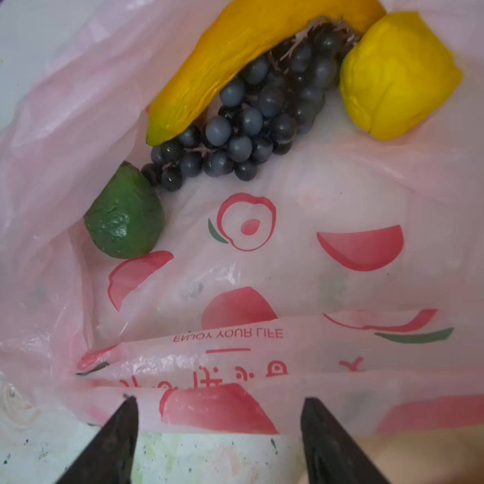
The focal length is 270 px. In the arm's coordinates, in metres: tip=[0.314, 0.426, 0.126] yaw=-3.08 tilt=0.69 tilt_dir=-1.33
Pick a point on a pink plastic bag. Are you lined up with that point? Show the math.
Pink plastic bag: at (397, 280)
Where the gripper would land if lowered vertically: (237, 379)
Error right in the image ~ 0.111 m
Error up in the image ~ 0.056 m
Image right, in the arm's axes = (cos(yaw), sin(yaw)) = (cos(-3.08), sin(-3.08)) = (-0.998, -0.062)
Image up, in the arm's axes = (-sin(yaw), cos(yaw)) = (0.062, -0.998)
Move = error right * image right + error up * image up = 0.111 * (-0.998, -0.062) + 0.056 * (0.062, -0.998) = (-0.107, -0.063) m
Goal = tip + move = (0.314, 0.426) + (-0.107, -0.063) = (0.207, 0.363) m
Length of the move = sqrt((-0.107)**2 + (-0.063)**2) = 0.124 m
Lined up (within 0.02 m)? 0.124 >= 0.02, so no
